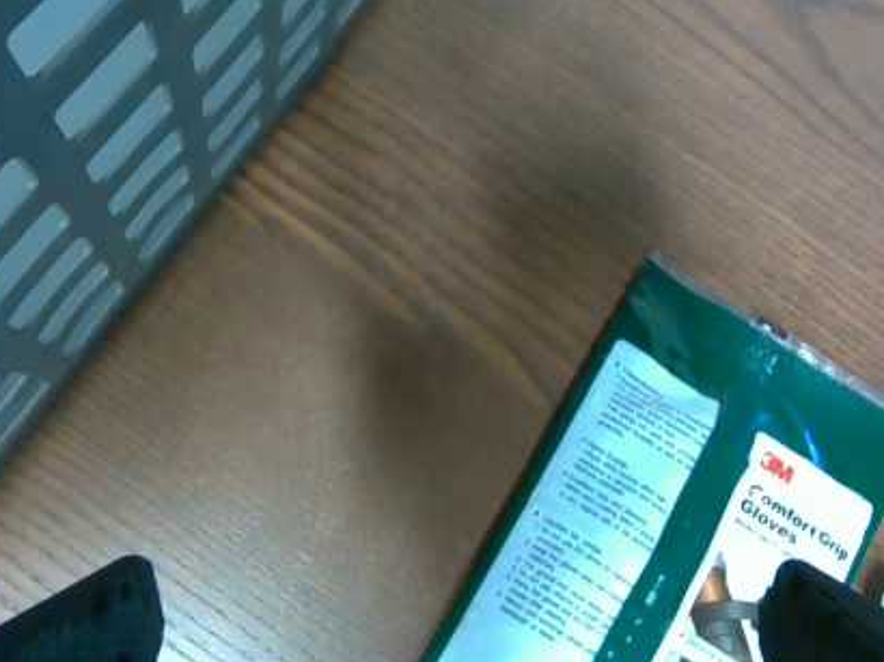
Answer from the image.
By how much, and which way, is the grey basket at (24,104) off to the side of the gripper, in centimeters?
left by 7.3
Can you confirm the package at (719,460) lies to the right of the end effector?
Yes.
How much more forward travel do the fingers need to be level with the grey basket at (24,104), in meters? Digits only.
0.054
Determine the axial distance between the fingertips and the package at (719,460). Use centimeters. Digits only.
16.2
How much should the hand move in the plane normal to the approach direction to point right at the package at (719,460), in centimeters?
right by 10.5, then down by 9.1
